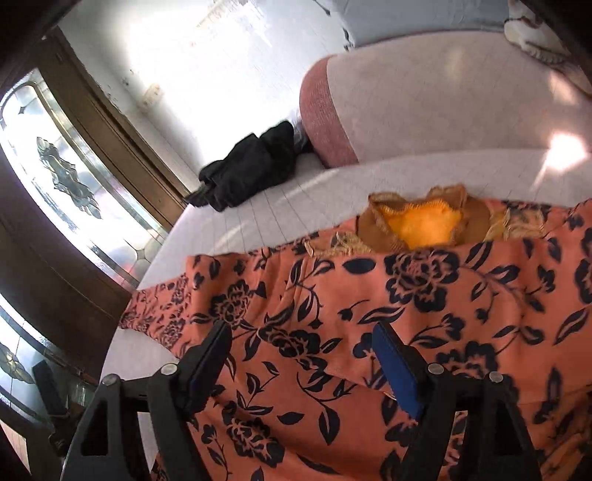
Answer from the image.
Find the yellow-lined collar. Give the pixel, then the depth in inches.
(421, 222), 7.8 inches
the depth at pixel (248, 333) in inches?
Roughly 8.5 inches.
